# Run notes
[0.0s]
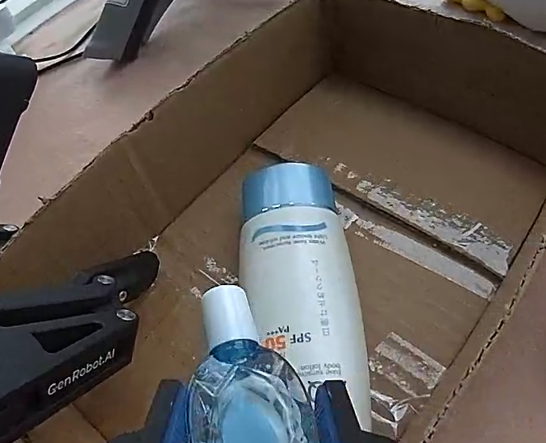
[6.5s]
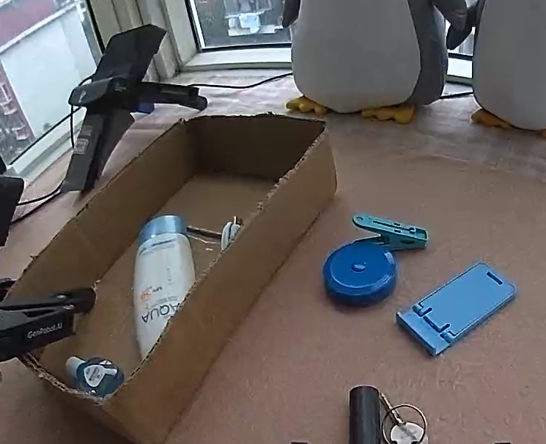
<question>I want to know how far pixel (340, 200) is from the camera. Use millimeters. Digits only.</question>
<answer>379</answer>
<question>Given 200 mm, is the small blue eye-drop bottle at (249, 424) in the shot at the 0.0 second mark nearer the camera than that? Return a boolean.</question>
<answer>true</answer>
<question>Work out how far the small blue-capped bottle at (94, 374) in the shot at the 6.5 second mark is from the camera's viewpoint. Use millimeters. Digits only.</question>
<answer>274</answer>
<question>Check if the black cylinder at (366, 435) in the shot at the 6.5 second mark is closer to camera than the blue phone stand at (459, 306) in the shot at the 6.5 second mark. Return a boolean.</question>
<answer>true</answer>
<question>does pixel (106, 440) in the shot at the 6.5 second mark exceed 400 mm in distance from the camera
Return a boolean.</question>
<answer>false</answer>
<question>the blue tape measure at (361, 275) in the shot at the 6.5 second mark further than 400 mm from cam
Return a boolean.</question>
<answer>false</answer>
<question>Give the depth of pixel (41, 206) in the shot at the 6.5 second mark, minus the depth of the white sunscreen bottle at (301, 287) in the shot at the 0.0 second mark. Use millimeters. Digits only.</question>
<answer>363</answer>
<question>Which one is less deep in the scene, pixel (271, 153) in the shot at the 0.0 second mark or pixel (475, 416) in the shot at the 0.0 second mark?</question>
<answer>pixel (475, 416) in the shot at the 0.0 second mark</answer>
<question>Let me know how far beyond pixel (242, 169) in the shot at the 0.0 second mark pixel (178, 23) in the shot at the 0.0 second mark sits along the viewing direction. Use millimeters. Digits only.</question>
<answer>121</answer>
